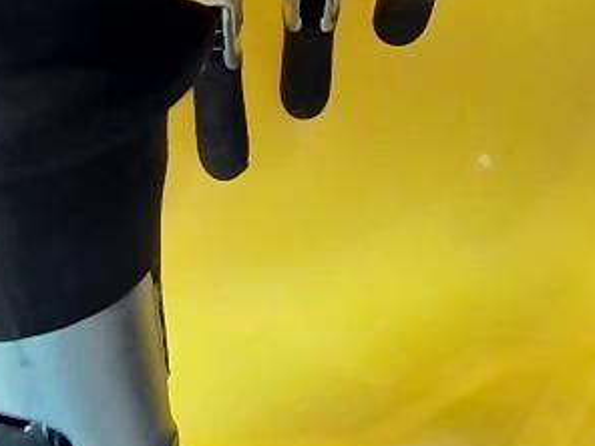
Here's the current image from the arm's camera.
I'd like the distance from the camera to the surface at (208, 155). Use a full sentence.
The distance from the camera to the surface at (208, 155) is 15.7 cm.
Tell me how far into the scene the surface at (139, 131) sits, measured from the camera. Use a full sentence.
In camera coordinates, the surface at (139, 131) has a depth of 6.0 cm.
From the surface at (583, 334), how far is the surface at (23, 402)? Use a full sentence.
Taking depth into account, the surface at (583, 334) and the surface at (23, 402) are 27.4 cm apart.
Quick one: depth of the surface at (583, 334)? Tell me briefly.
The depth at the surface at (583, 334) is 29.1 cm.
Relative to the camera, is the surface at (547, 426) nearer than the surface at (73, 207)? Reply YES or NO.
NO
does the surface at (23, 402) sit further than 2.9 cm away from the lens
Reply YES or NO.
YES
